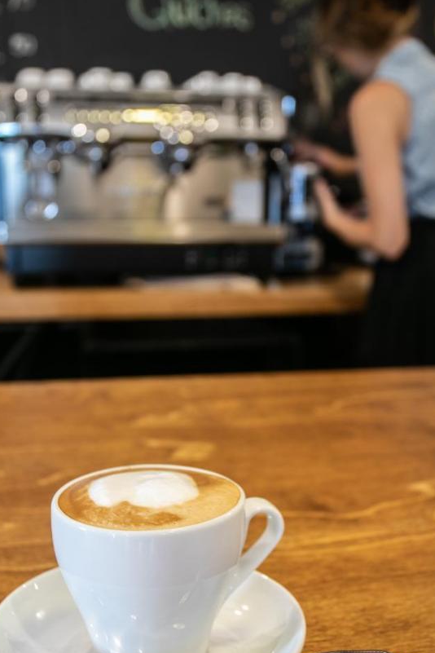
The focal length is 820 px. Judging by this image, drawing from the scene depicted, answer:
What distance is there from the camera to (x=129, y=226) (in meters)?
2.56

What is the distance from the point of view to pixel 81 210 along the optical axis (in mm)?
2556

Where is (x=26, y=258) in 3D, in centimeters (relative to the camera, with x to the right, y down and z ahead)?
(-58, -21, 250)

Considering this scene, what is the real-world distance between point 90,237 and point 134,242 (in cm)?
13

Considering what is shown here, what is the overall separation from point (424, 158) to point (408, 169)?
52 millimetres

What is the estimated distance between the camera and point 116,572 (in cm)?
45

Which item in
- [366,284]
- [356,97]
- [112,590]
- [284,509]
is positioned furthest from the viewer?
[366,284]

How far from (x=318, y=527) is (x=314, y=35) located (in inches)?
100

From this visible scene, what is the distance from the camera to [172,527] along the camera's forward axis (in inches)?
17.7

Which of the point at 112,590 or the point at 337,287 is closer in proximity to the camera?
the point at 112,590

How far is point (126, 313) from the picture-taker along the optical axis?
8.03 feet

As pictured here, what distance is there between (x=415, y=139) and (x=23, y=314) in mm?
1194

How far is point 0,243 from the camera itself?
2491 mm

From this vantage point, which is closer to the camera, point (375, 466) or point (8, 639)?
point (8, 639)

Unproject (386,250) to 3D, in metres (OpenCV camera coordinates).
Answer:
(0.46, -0.20, 2.23)

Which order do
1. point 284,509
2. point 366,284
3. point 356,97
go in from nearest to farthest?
point 284,509 → point 356,97 → point 366,284

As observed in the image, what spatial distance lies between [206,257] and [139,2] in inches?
40.8

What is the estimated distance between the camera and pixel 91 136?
8.17 ft

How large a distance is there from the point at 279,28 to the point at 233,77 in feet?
0.92

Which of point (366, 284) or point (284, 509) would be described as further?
point (366, 284)

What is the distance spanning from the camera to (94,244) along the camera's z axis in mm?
2524

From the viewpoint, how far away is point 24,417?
1.07 m

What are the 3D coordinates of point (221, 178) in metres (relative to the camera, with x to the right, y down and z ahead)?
(0.01, -0.47, 2.64)
